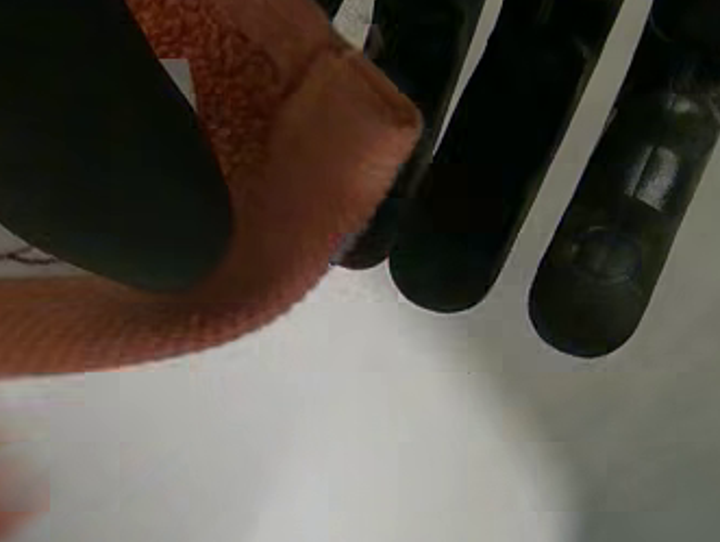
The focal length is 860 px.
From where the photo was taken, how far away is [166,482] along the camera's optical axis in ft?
1.15

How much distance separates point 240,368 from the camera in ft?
1.41

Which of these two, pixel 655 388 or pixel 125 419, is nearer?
pixel 125 419

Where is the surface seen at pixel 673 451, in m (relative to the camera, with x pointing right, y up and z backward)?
(0.235, -0.136, -0.647)

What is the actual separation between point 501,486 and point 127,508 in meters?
0.31

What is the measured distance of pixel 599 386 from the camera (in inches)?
25.91

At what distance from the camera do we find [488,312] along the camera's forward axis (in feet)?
2.20

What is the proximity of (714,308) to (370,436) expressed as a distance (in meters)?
0.28

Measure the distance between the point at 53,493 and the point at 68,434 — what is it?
0.093 feet

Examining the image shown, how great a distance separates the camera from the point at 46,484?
1.007ft

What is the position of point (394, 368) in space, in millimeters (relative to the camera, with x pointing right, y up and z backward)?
(22, -63, -547)

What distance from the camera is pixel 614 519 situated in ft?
2.24

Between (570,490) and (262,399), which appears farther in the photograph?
(570,490)

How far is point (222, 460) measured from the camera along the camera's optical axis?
0.38 metres

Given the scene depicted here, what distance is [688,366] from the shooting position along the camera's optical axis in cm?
62.7

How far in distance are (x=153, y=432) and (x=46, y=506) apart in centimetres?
6.7

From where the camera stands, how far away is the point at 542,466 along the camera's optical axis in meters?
0.63

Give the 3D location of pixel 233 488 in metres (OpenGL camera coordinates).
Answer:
(-0.056, -0.097, -0.375)

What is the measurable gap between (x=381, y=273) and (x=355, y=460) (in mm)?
195

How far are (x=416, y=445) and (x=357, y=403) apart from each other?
0.05 meters
